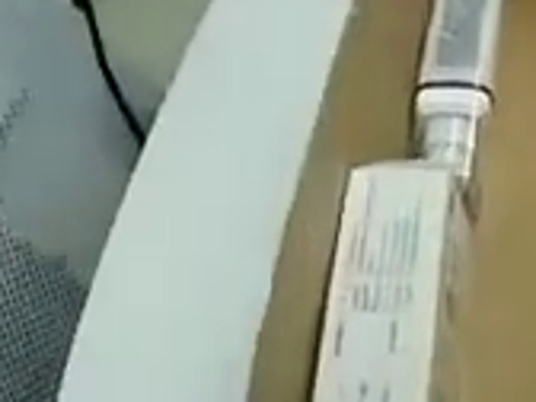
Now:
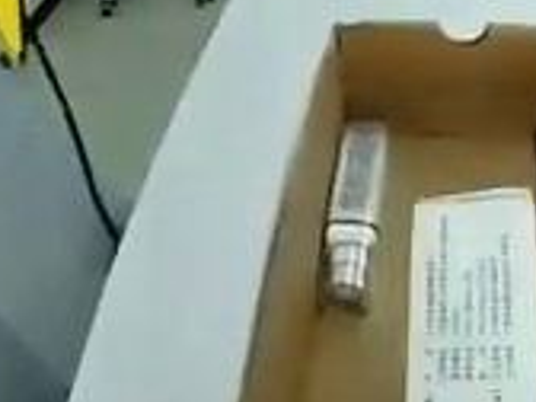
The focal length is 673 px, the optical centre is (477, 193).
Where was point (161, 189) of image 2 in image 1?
[202, 65]
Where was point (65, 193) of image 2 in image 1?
[71, 77]
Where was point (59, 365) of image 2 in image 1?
[66, 301]
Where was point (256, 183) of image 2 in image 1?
[326, 46]
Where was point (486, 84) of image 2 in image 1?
out of view
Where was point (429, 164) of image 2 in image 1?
out of view
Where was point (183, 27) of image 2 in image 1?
out of view
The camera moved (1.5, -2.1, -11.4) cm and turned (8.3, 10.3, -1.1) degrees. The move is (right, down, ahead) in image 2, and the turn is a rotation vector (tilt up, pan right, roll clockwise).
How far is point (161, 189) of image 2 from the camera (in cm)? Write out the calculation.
In image 1: (202, 65)
Lens distortion: too large to triangulate
Estimated depth ≈ 40.3 cm
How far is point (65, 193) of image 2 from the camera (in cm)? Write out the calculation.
In image 1: (71, 77)
Lens distortion: too large to triangulate
Estimated depth ≈ 34.8 cm
